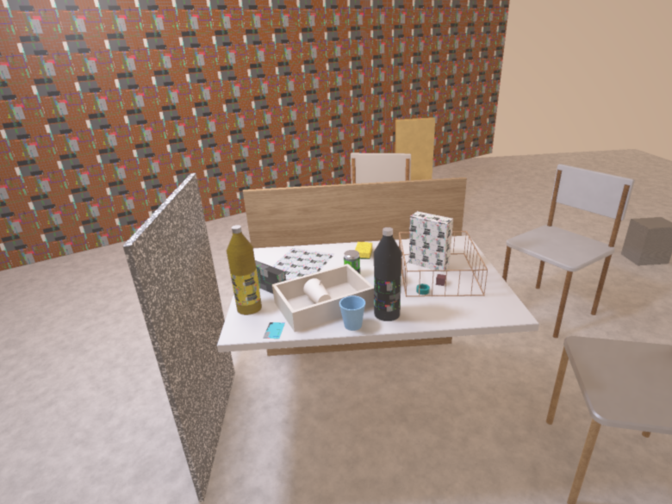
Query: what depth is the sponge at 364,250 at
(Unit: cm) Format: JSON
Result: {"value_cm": 181}
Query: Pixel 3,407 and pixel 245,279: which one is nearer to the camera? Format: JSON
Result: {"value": "pixel 245,279"}
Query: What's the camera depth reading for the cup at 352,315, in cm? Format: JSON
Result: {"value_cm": 133}
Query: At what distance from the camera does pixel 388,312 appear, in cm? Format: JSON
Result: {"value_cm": 138}
